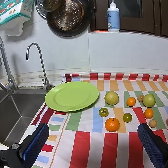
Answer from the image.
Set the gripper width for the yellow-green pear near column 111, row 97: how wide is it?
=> Approximately 5.2 centimeters.
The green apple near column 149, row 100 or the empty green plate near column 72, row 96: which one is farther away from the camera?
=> The empty green plate is deeper.
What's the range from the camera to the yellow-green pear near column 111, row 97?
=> Estimated at 36.5 centimeters.
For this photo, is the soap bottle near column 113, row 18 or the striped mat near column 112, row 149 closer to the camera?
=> It's the striped mat.
